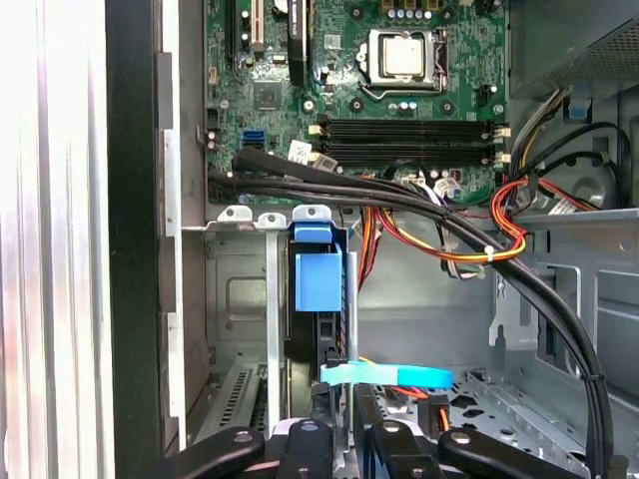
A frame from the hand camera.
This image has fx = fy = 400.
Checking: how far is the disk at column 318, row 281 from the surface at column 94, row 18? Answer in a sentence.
The vector from the disk at column 318, row 281 to the surface at column 94, row 18 has a length of 30.8cm.
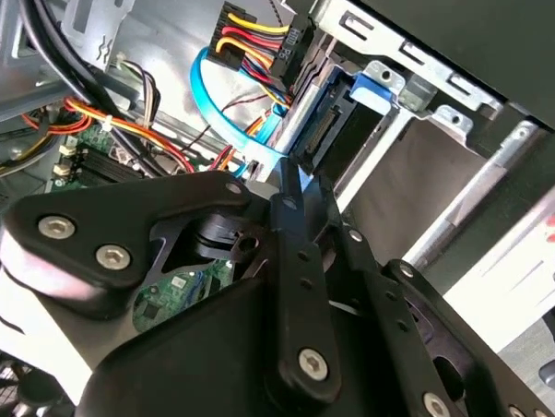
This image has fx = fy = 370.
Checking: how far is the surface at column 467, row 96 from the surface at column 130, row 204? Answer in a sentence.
The vector from the surface at column 467, row 96 to the surface at column 130, row 204 has a length of 12.6cm.
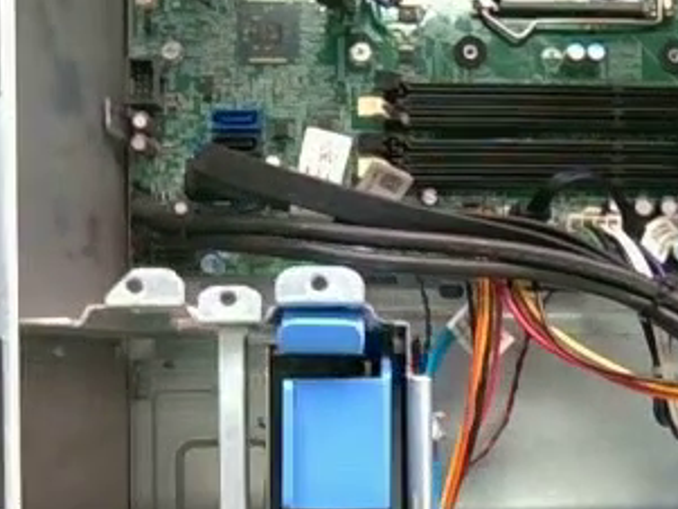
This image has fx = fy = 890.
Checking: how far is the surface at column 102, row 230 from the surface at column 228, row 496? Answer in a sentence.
The vector from the surface at column 102, row 230 to the surface at column 228, row 496 has a length of 14.5cm.
